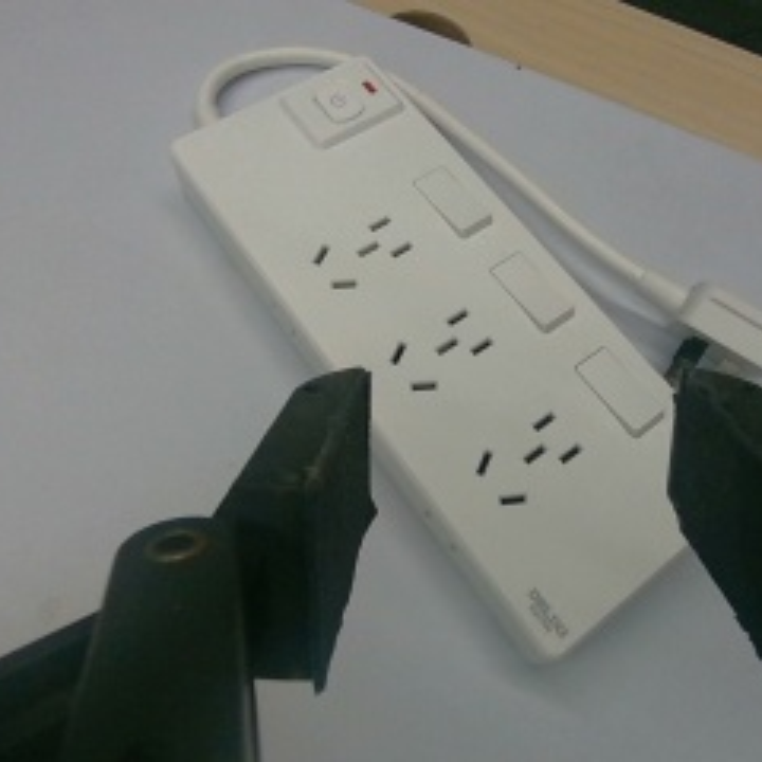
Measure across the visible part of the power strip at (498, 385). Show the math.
Physical size ~ 21.1 cm
Edges: (281, 90), (644, 584)
Size in pixels = sqrt((644 - 281)**2 + (584 - 90)**2) = 613 px
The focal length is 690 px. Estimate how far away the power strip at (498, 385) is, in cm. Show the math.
Depth = focal length * physical size / size in pixels = 690 * 21.1 / 613 = 23.8 cm
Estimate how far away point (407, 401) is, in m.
0.212
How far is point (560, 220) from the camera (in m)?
0.250
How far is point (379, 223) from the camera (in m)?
0.237
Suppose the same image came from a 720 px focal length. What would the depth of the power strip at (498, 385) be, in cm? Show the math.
Depth = focal length * physical size / size in pixels = 720 * 21.1 / 613 = 24.8 cm
